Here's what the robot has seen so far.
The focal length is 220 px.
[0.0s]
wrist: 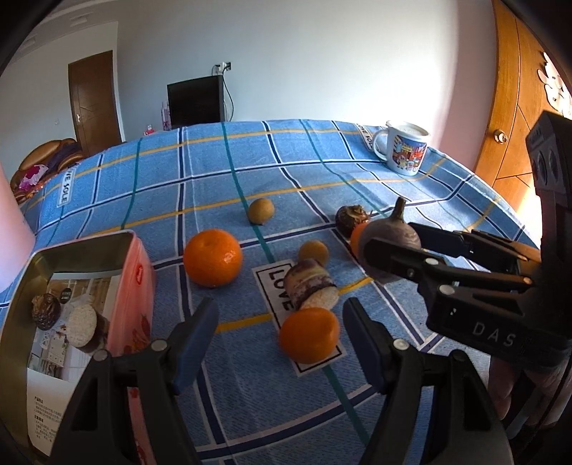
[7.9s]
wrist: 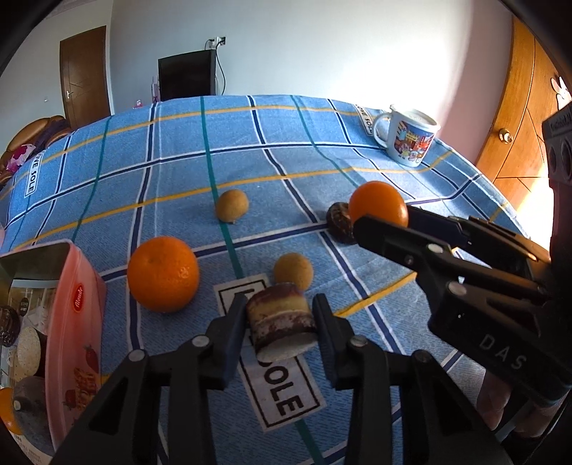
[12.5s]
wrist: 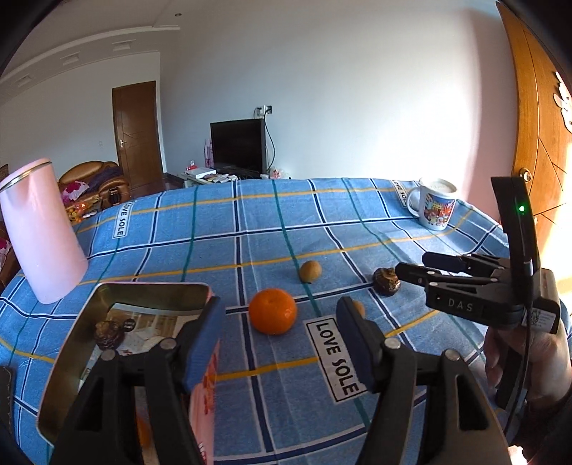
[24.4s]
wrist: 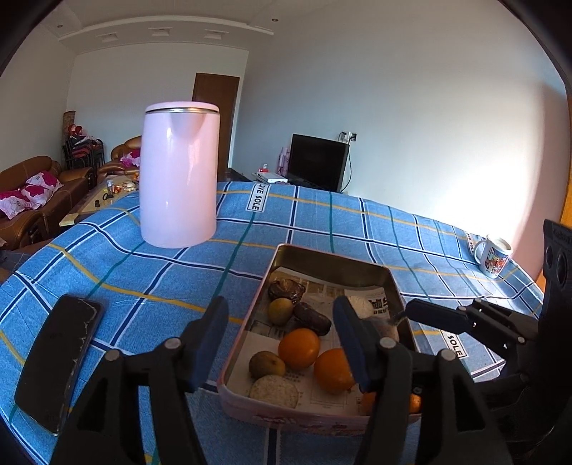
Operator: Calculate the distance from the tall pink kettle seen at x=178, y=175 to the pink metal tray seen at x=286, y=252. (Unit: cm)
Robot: approx 18 cm
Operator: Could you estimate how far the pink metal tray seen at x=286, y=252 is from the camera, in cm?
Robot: I'd estimate 28 cm.
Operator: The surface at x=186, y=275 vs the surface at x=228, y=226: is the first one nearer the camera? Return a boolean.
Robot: True
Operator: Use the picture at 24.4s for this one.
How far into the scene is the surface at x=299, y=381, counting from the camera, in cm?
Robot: The depth is 16 cm.
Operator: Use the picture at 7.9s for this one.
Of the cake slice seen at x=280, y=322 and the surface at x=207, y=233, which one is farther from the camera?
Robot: The surface at x=207, y=233 is the more distant one.
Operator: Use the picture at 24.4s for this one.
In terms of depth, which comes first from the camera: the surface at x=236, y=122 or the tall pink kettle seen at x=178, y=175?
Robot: The tall pink kettle seen at x=178, y=175 is nearer the lens.
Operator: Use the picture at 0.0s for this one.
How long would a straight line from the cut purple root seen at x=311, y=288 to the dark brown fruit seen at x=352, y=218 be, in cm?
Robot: The distance is about 11 cm.
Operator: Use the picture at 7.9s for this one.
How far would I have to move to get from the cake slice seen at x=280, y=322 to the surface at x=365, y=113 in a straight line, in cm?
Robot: ~44 cm
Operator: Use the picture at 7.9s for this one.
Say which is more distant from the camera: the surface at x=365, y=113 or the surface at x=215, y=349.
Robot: I'd go with the surface at x=365, y=113.
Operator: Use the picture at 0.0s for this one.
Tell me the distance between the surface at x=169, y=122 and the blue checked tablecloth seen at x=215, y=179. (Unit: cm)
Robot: Around 212 cm.
